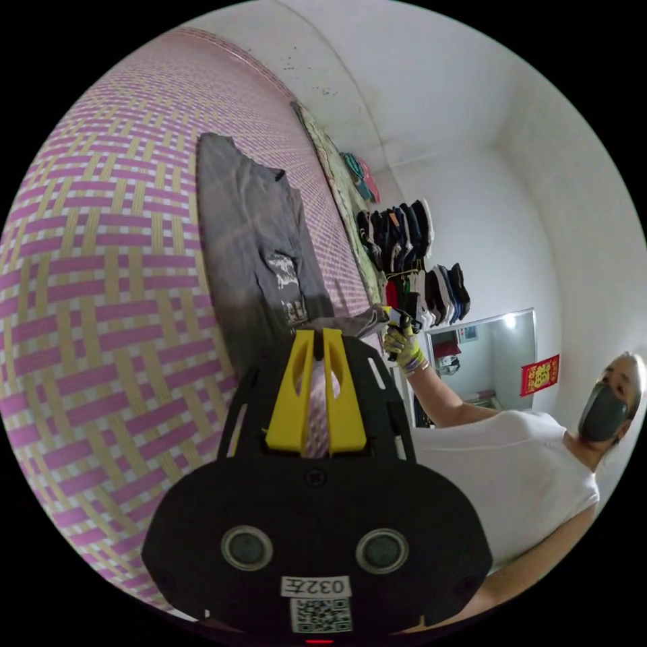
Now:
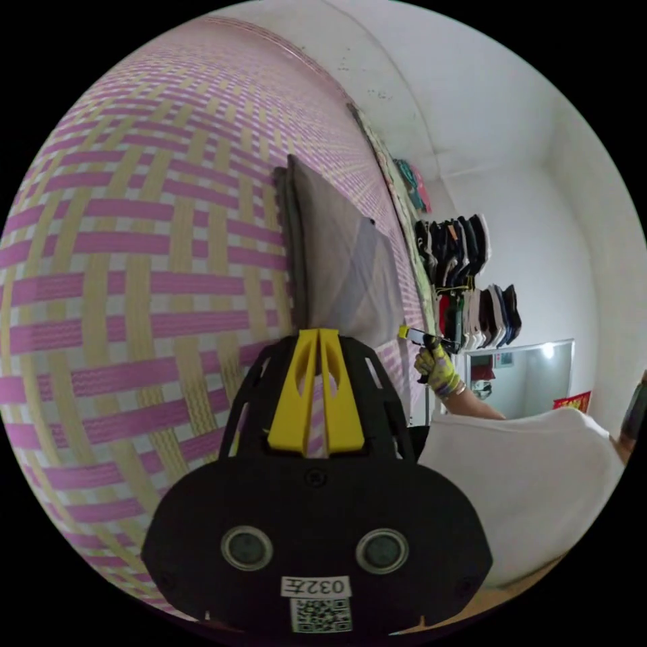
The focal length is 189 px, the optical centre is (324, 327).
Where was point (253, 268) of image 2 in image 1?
[165, 290]
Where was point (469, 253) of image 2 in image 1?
[411, 238]
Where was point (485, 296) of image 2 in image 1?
[430, 277]
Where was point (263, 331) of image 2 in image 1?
[177, 336]
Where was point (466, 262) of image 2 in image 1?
[410, 247]
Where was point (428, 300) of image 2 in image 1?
[374, 287]
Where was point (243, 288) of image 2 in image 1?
[159, 306]
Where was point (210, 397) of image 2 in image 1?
[143, 385]
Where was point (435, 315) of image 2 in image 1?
[383, 301]
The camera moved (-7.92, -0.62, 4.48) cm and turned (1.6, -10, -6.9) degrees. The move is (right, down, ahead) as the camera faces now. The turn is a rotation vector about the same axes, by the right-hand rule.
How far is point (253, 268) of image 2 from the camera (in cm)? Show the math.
Same point in image 1: (165, 290)
Lens distortion: too large to triangulate
Depth ≈ 14.5 cm
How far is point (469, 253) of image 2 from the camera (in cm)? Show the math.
Same point in image 1: (411, 238)
Lens distortion: too large to triangulate
Depth ≈ 83.3 cm
